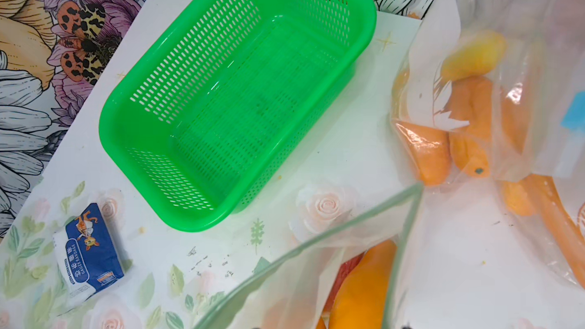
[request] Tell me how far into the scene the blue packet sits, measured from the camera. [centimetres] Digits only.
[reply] 40.8
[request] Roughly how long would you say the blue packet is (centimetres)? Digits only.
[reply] 11.1
